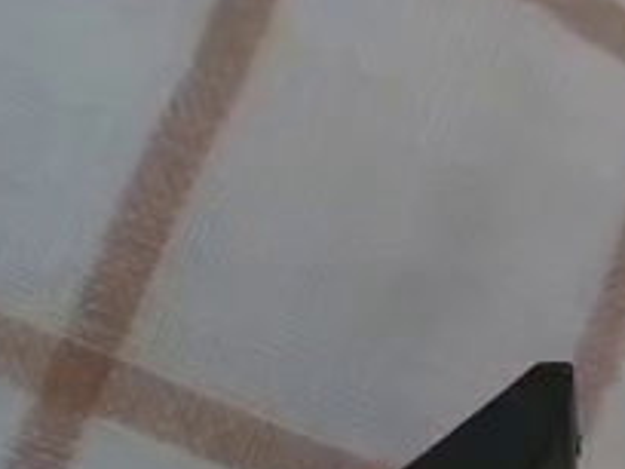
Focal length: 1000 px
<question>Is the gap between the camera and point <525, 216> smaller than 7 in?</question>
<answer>Yep.</answer>
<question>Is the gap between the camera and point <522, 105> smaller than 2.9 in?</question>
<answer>Nope.</answer>
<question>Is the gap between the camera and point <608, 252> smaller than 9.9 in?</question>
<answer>Yep.</answer>
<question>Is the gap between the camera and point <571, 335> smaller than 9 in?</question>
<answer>Yep.</answer>
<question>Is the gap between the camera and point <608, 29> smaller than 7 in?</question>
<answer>Yep.</answer>
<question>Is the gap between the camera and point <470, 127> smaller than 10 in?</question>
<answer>Yep.</answer>
